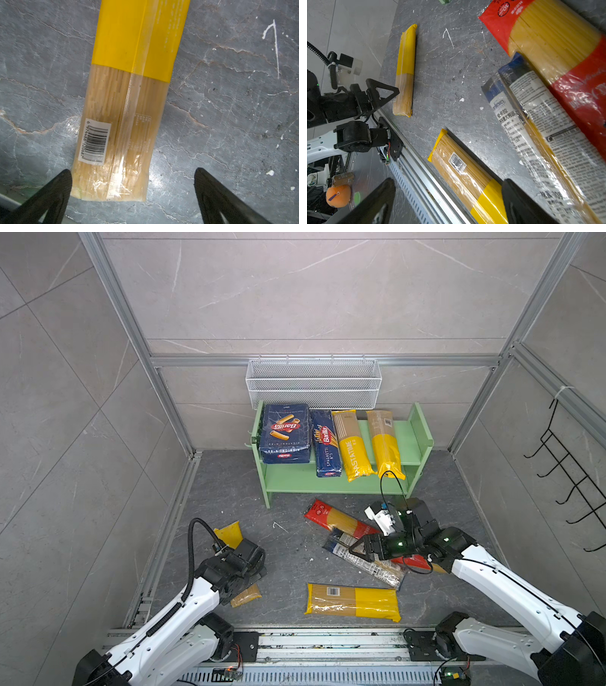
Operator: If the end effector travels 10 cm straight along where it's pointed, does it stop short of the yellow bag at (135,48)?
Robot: No
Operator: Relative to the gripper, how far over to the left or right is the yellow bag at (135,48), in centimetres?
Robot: Right 0.3 cm
